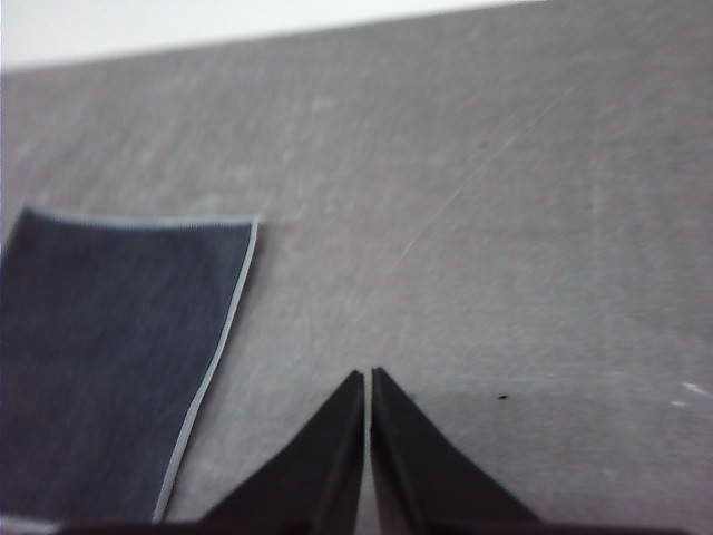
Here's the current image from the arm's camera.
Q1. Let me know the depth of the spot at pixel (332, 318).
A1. roughly 14.0 inches

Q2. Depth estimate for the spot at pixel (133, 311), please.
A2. roughly 15.4 inches

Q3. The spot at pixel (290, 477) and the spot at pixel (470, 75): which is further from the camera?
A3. the spot at pixel (470, 75)

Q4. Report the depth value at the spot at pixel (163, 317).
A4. roughly 15.1 inches

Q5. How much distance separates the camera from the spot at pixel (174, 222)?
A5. roughly 17.8 inches

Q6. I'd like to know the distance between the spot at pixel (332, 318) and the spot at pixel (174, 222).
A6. roughly 7.6 inches

